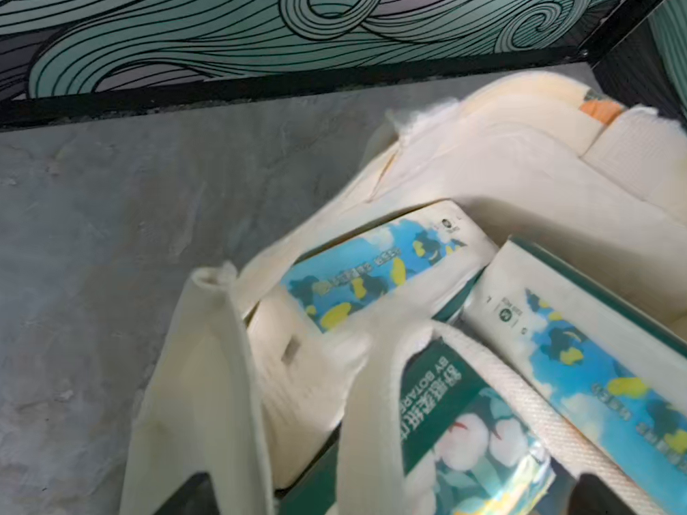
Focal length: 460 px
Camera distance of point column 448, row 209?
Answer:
I'd say 27.0 cm.
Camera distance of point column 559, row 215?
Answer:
I'd say 26.7 cm.
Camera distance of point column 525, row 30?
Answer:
I'd say 60.2 cm.
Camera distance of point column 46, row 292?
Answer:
I'd say 37.9 cm.
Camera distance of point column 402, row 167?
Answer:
I'd say 18.5 cm.
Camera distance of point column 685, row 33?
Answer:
I'd say 56.9 cm.
